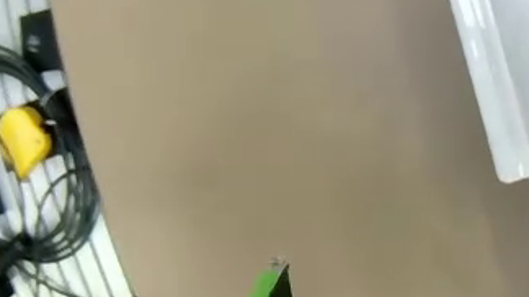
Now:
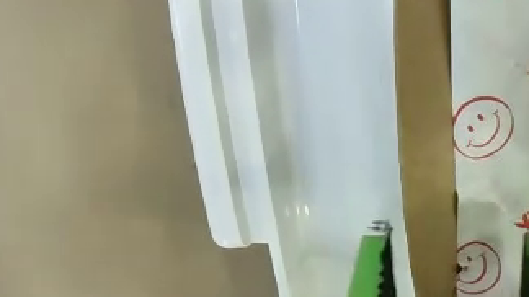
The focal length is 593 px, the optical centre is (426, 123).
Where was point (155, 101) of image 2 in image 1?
[436, 122]
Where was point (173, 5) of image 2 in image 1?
[469, 50]
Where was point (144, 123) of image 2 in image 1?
[428, 138]
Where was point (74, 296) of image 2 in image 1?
[365, 284]
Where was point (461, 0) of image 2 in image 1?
out of view
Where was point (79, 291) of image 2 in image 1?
[370, 279]
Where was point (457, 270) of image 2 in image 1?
out of view
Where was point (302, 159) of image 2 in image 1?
out of view
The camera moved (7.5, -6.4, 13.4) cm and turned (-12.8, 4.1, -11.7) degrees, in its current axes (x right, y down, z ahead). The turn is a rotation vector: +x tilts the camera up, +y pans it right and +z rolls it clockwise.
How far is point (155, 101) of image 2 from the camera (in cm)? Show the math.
Match in image 1: (436, 122)
Lens distortion: too large to triangulate
Estimated depth: about 17.3 cm
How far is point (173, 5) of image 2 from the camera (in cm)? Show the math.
Match in image 1: (469, 50)
Lens distortion: too large to triangulate
Estimated depth: about 13.3 cm
